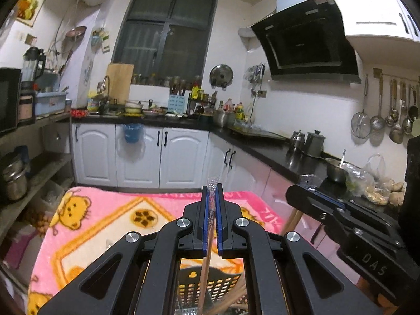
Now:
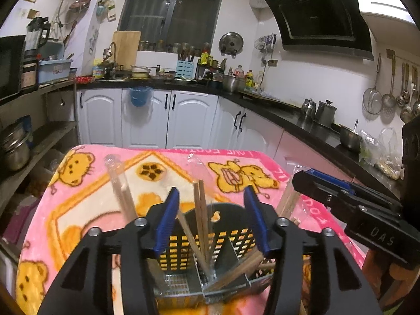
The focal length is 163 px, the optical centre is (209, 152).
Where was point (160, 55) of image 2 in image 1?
[152, 89]
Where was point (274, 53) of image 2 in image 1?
[263, 83]
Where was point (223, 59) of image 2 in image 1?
[214, 92]
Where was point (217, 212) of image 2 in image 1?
[194, 272]
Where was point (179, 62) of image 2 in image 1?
[171, 96]
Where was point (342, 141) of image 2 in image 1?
[328, 175]
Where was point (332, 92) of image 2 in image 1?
[321, 121]
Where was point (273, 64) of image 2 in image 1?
[262, 95]
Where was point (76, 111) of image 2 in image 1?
[72, 143]
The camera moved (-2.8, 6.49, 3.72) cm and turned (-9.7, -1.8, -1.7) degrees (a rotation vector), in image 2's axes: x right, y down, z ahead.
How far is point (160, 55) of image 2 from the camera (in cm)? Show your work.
Match in image 1: (152, 89)
Lens distortion: too large to triangulate
Depth ≈ 149.9 cm
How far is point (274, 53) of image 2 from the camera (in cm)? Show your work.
Match in image 1: (263, 83)
Lens distortion: too large to triangulate
Depth ≈ 140.4 cm
